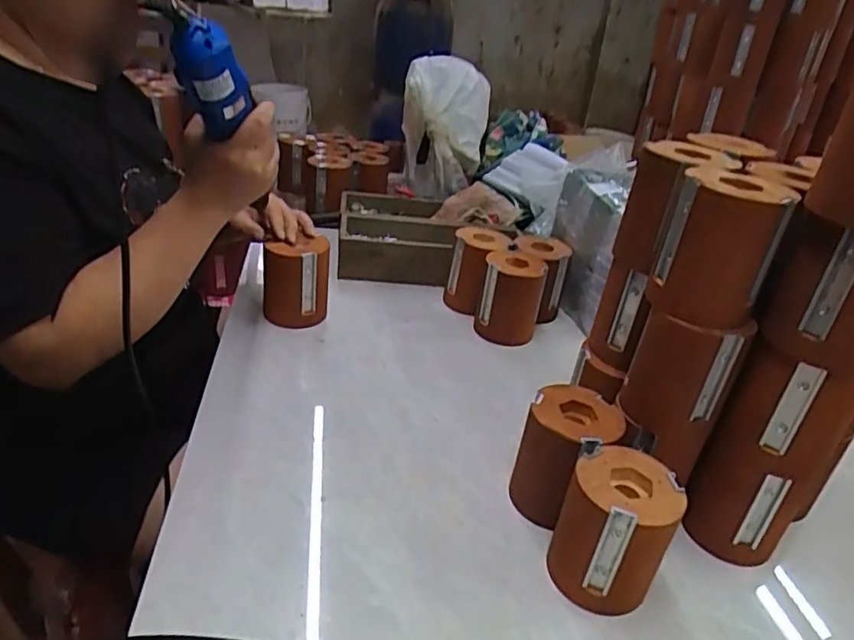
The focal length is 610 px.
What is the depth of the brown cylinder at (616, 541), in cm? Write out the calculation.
Edge pixels: (646, 454), (575, 604)
True size ≈ 12.7 cm
Apparent size = √((646 - 575)² + (604 - 454)²) = 166 px
Depth = focal length × true size / apparent size = 610 × 12.7 / 166 = 46.7 cm
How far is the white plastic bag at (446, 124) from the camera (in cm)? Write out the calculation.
Edge pixels: (452, 55), (440, 199)
True size ≈ 24.2 cm
Apparent size = √((452 - 440)² + (199 - 55)²) = 144 px
Depth = focal length × true size / apparent size = 610 × 24.2 / 144 = 102.5 cm
